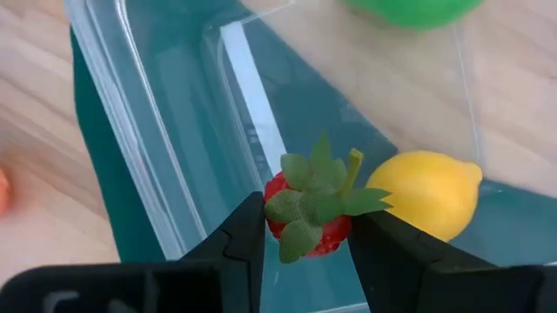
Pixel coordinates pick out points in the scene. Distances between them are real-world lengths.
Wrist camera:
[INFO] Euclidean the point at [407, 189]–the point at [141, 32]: 15.8 cm
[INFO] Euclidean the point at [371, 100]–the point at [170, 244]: 12.1 cm
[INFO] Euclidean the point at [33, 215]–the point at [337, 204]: 22.3 cm
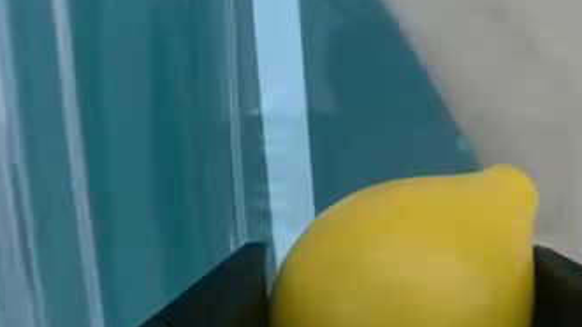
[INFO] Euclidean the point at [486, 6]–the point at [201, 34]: 7.5 cm
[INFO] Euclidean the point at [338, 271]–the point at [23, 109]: 12.3 cm
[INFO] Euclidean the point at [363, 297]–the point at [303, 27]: 8.8 cm
